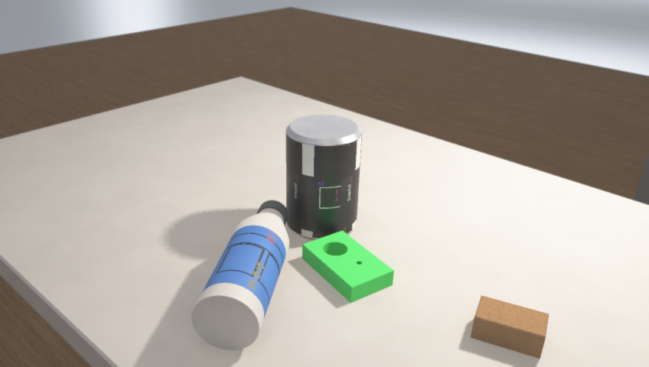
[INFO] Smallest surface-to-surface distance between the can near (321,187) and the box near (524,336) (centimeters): 15.6
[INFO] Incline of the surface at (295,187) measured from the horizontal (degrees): 90
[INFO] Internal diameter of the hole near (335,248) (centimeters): 2.3
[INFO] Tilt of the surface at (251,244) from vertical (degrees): 84
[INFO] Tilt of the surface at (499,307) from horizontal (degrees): 0
